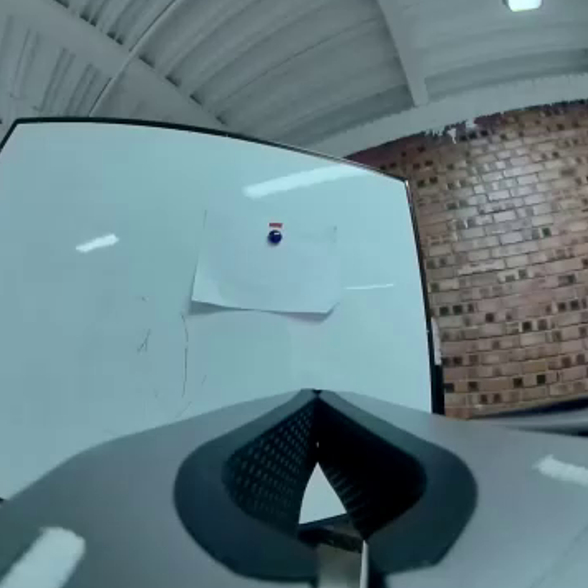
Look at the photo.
Prompt: How long would the paper seen at x=245, y=273 be if I held it up to a ruler? Reply in plain English.
Response: Roughly 28.8 cm.

Prompt: Find the depth of the paper seen at x=245, y=273. Reply in plain English.
Response: Approximately 47.6 cm.

